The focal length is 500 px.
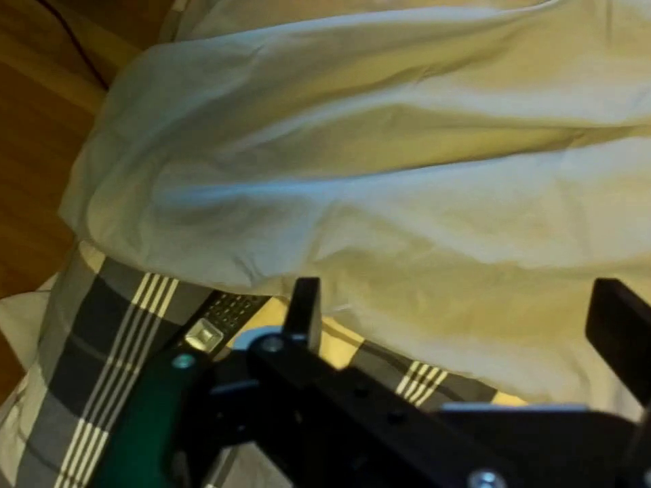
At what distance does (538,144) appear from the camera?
484 millimetres

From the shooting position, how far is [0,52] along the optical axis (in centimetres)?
126.8

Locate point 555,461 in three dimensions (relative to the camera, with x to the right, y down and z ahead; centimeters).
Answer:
(3.9, 3.7, 8.1)

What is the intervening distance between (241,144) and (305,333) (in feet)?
1.388

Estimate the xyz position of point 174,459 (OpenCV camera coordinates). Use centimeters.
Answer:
(-2.5, 3.6, 8.4)

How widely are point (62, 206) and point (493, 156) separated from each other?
1.602 feet

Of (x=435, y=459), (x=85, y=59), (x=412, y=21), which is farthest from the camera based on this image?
(x=85, y=59)

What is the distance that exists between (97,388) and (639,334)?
1.984ft

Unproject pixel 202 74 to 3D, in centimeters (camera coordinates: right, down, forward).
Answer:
(-12.2, -17.0, 50.7)

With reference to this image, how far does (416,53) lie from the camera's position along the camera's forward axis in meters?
0.479

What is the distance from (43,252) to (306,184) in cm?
109.4

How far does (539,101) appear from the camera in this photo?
0.472m

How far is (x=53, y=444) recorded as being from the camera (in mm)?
623

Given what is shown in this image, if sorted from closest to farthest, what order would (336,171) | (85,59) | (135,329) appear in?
(336,171)
(135,329)
(85,59)

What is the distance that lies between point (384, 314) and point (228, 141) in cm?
24.1

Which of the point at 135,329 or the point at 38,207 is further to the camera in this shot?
the point at 38,207

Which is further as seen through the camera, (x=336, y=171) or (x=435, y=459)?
(x=336, y=171)

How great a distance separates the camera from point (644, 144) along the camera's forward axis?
18.03 inches

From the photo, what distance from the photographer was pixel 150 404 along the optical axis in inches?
3.83

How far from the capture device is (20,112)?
128.7cm

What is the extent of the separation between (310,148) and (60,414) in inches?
17.34

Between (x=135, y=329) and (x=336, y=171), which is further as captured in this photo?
(x=135, y=329)

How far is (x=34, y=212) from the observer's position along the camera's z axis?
52.02 inches
